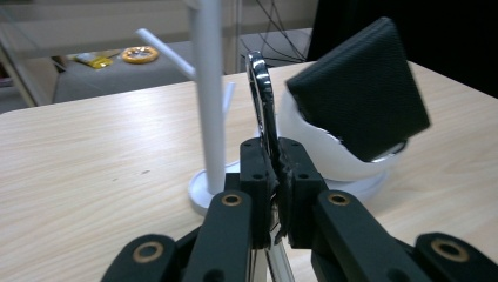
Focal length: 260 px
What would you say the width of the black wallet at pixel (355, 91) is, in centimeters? 9.1 centimeters.
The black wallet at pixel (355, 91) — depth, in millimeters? 222 millimeters.
